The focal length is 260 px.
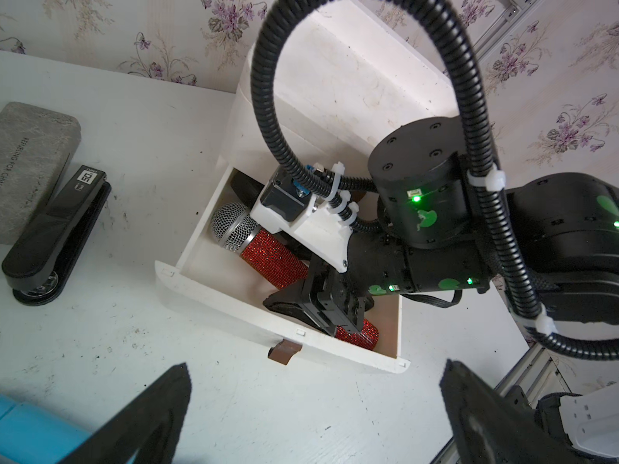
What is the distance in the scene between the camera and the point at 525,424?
0.063m

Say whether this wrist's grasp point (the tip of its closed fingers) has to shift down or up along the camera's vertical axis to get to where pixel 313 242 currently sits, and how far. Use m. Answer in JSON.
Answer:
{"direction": "up", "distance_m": 0.041}

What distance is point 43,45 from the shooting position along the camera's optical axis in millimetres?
392

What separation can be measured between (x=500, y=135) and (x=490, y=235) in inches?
30.07

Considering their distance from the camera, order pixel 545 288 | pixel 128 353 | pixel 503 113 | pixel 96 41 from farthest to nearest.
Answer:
pixel 503 113 → pixel 96 41 → pixel 128 353 → pixel 545 288

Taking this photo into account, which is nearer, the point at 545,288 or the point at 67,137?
the point at 545,288

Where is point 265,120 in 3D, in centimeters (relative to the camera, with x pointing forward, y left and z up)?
(12.1, 2.0, 4.8)

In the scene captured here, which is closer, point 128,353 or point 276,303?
point 276,303

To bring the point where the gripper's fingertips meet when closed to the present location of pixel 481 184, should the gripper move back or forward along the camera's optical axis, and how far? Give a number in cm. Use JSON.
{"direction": "forward", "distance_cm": 2.5}

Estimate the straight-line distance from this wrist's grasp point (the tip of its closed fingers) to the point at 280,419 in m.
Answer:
0.296

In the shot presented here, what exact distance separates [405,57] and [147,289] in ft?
1.371

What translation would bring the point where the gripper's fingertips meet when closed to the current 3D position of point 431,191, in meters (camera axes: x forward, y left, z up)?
(0.052, -0.067, 0.071)

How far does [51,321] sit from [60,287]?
32mm

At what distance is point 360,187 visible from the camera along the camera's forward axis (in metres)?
0.192

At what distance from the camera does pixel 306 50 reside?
270mm

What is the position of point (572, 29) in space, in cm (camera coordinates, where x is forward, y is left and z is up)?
(57.4, -60.9, 43.9)

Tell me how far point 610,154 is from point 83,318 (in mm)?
984

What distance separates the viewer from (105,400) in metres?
0.271

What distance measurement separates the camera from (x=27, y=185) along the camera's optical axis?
28.8 cm

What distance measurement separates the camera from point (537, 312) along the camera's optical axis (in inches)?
5.69

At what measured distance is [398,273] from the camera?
0.206 metres

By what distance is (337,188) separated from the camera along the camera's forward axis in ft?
0.607

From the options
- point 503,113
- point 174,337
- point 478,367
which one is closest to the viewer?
point 174,337

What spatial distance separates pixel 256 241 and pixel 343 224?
11.6cm

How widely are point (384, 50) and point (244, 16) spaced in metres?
0.285

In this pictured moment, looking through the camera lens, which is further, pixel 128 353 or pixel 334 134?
pixel 128 353

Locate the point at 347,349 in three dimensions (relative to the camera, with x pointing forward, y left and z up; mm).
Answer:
(243, -36, -102)
